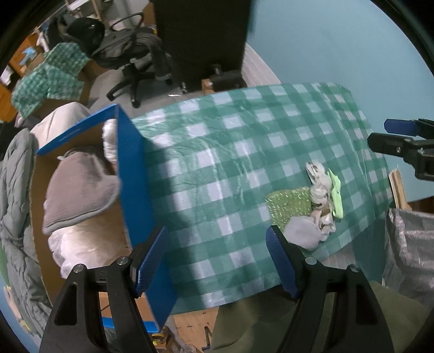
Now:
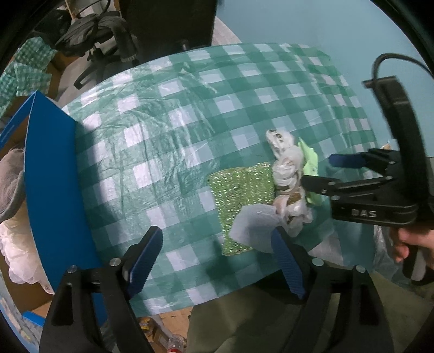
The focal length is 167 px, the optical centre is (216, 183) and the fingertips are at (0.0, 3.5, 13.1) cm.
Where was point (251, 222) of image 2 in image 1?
[299, 227]
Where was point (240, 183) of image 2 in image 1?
[288, 201]
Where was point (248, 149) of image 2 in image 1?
[292, 176]
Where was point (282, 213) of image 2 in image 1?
[316, 222]
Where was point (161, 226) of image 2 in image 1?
[228, 231]
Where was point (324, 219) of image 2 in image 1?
[343, 230]
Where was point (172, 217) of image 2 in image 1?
[238, 225]
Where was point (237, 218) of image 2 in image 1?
[287, 225]
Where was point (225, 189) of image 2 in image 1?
[278, 205]
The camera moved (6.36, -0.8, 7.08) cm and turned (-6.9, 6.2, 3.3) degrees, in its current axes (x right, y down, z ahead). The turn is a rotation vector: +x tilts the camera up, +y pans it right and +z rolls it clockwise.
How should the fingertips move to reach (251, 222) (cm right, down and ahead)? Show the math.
Match in image 1: (299, 227)
Lens distortion: too large to triangulate
Depth by eye ≈ 15.7 cm
Right of the camera ≈ 3.5 cm
Down from the camera ≈ 3.8 cm
From the fingertips = (right, down, depth) - fingertips = (3.5, 3.8, 15.7) - (0.0, 3.5, 13.1) = (3.5, 0.3, 2.6) cm
Between the fingers? no
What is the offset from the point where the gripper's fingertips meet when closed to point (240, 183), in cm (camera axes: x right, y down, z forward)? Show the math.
Match in image 1: (288, 201)
Lens distortion: too large to triangulate
Depth by eye ≈ 20.4 cm
Right of the camera = (x - centre x) × depth / focal length = (240 - 216) × 20.4 / 167 = 2.9 cm
Down from the camera = (y - centre y) × depth / focal length = (183 - 183) × 20.4 / 167 = 0.0 cm
From the fingertips = (right, down, depth) - fingertips = (2.9, 0.0, 20.4) - (0.0, 3.5, 13.1) = (2.9, -3.5, 7.3) cm
Between the fingers? no
